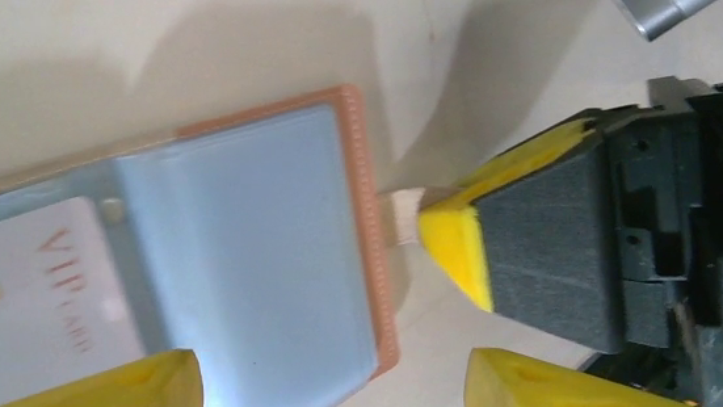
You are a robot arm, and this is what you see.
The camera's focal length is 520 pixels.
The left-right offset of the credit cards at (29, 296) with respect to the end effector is 7 centimeters to the left.
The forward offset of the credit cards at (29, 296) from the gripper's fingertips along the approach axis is 2 centimeters.
